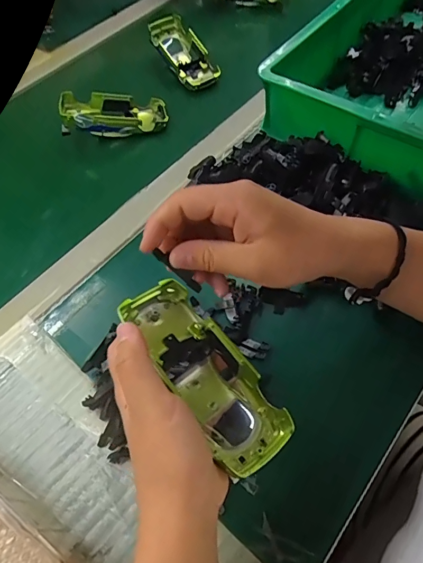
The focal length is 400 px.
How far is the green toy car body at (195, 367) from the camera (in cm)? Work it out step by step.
Edges: (150, 288), (268, 462)
Real size ≈ 14.2 cm
Size in pixels = √((268 - 150)² + (462 - 288)²) = 210 px
Depth = focal length · real size / size in pixels = 400 · 14.2 / 210 = 27.0 cm
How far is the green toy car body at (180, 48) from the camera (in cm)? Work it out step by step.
Edges: (158, 18), (209, 86)
Real size ≈ 12.2 cm
Size in pixels = √((209 - 158)² + (86 - 18)²) = 85 px
Depth = focal length · real size / size in pixels = 400 · 12.2 / 85 = 57.4 cm
